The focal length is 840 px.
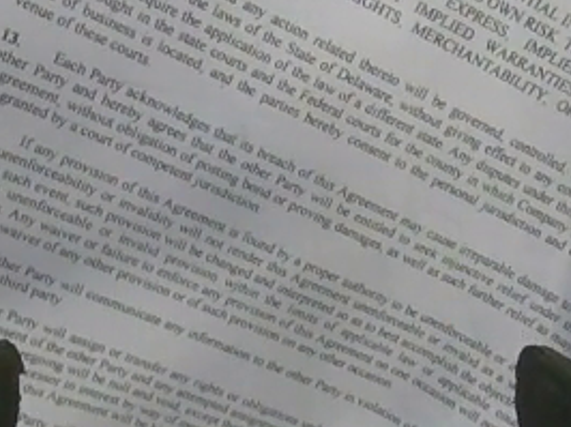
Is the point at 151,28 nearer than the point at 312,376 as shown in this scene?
Yes

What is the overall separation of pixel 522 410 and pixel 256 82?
0.098 meters

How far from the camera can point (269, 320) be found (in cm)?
21.8

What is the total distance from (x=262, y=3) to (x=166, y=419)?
11.2 centimetres

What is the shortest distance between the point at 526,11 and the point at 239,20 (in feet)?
0.220

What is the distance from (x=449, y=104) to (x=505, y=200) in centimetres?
2.8

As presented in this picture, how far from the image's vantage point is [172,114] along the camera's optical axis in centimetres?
20.2

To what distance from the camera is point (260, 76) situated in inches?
7.84

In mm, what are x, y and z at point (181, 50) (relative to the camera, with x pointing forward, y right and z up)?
(198, -24, 38)

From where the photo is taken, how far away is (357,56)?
0.651 ft

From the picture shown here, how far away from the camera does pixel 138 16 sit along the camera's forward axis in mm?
196

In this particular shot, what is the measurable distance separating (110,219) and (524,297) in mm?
107

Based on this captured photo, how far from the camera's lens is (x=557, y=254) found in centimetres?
21.2

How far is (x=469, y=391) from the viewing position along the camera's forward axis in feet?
0.731

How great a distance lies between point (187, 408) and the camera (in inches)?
8.89

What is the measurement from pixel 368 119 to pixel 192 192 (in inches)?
1.82

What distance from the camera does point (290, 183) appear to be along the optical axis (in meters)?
0.207

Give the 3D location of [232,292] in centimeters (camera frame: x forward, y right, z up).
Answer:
(21.6, -1.3, -2.1)

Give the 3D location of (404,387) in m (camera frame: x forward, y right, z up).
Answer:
(0.224, 0.032, -0.047)
